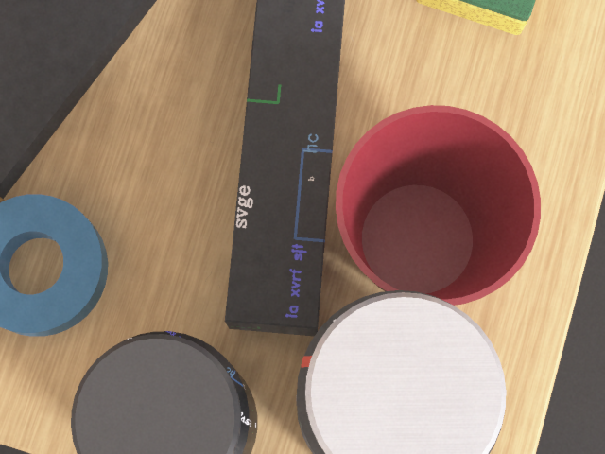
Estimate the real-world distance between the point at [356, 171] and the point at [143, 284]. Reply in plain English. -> Straight-line distance, the point at [356, 171] to the point at [143, 284]: 5.3 inches.
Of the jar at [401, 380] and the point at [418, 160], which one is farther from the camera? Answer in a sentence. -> Measured from the camera, the farther of the point at [418, 160] and the jar at [401, 380] is the point at [418, 160].
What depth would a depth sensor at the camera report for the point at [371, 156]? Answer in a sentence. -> The point at [371, 156] is at a depth of 20.0 inches.
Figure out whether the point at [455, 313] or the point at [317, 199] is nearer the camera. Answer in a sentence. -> Between the point at [455, 313] and the point at [317, 199], the nearer to the camera turns out to be the point at [455, 313].
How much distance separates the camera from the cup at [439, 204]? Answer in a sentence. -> Measured from the camera, the cup at [439, 204] is 22.4 inches away.
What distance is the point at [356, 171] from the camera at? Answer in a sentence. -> The distance between the lens and the point at [356, 171] is 19.8 inches.
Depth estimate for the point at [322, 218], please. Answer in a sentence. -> Along the camera's viewing axis, the point at [322, 218] is 21.0 inches out.
